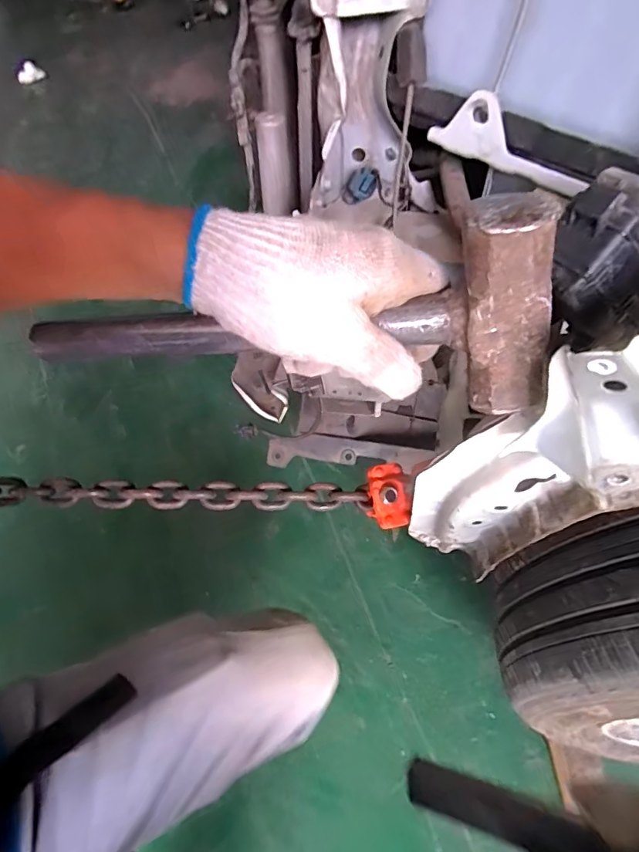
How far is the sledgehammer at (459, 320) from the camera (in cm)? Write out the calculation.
Edges: (29, 333), (543, 385)
Real size parallel to the image plane ≈ 29.5 cm
Apparent size = √((543 - 29)² + (385 - 333)²) = 517 px
Focal length ≈ 480 px
Depth = focal length · real size / apparent size = 480 · 29.5 / 517 = 27.4 cm
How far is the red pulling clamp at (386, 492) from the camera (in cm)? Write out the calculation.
Edges: (387, 463), (390, 530)
Real size parallel to the image plane ≈ 6.5 cm
Apparent size = √((390 - 387)² + (530 - 463)²) = 67 px
Depth = focal length · real size / apparent size = 480 · 6.5 / 67 = 46.6 cm
